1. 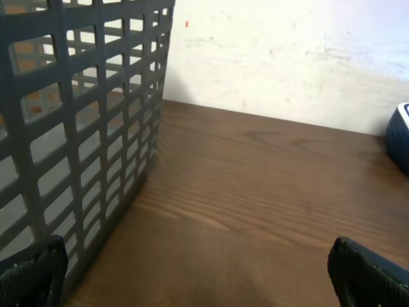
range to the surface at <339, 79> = 53.6 centimeters
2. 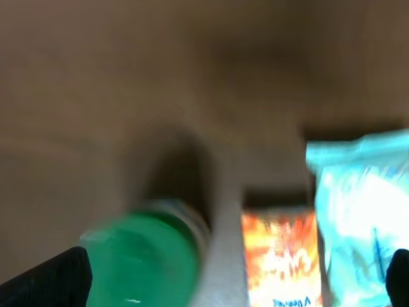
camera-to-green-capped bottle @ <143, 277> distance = 16.6 centimeters
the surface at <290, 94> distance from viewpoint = 24.3 centimeters
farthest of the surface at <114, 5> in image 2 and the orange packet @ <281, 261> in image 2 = The surface at <114, 5> in image 2
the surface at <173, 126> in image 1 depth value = 52.1 centimeters
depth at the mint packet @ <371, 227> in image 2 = 21.0 centimeters
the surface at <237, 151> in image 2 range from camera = 24.7 centimeters
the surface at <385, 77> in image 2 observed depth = 23.4 centimeters
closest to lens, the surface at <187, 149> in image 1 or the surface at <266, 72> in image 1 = The surface at <187, 149> in image 1
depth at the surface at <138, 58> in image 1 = 24.6 centimeters
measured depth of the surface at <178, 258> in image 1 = 28.1 centimeters
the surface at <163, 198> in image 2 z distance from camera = 25.2 centimeters
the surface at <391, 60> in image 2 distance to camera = 23.4 centimeters
